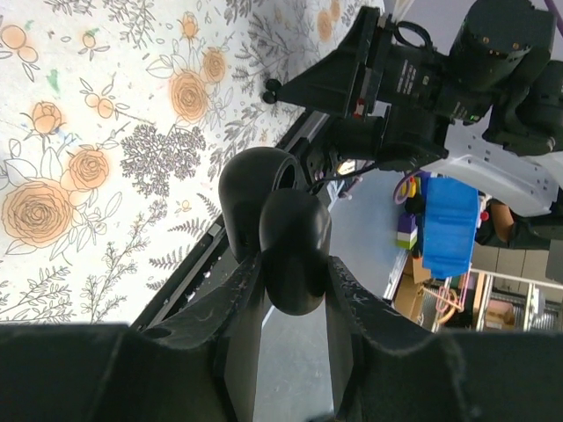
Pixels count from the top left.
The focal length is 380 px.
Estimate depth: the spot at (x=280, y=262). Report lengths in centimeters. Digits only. 11.9
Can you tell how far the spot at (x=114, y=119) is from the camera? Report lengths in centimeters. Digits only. 26.8
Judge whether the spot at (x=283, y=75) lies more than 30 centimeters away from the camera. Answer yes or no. Yes
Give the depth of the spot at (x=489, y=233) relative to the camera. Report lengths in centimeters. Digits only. 164.0
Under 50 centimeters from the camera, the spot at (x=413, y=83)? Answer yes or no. Yes
